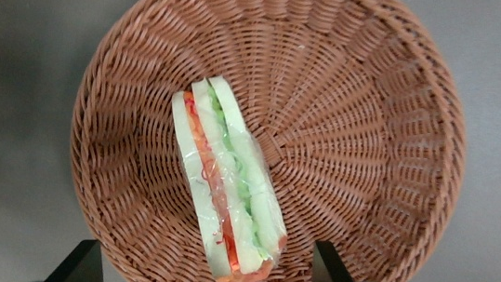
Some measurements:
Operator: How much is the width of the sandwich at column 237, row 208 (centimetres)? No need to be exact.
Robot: The real-world width of the sandwich at column 237, row 208 is close to 5 cm.
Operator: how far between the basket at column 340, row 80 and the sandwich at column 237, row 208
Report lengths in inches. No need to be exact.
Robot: distance from the basket at column 340, row 80 to the sandwich at column 237, row 208 is roughly 6 in
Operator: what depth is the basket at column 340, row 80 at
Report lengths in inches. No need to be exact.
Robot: In this image, the depth of the basket at column 340, row 80 is roughly 12 in.
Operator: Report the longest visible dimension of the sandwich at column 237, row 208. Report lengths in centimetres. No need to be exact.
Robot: At its longest, the sandwich at column 237, row 208 measures roughly 15 cm.
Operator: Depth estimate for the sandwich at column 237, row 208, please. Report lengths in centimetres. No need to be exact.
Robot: In this image, the depth of the sandwich at column 237, row 208 is roughly 22 cm.
